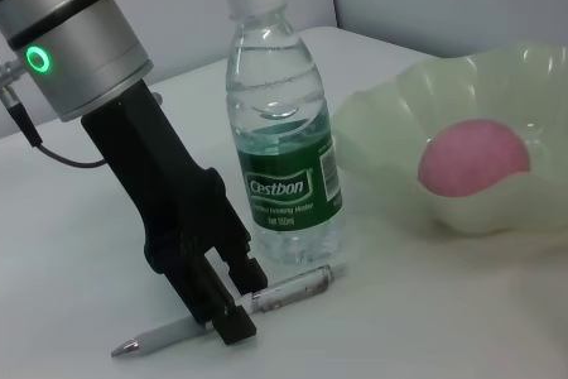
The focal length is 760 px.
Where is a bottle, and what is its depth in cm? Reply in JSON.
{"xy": [277, 95], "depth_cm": 44.1}
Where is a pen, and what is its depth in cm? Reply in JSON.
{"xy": [313, 283], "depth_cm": 46.3}
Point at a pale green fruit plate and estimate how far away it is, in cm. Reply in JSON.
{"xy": [562, 97], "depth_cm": 54.9}
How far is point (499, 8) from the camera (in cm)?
67.3
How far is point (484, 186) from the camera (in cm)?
45.9
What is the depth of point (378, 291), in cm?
45.2
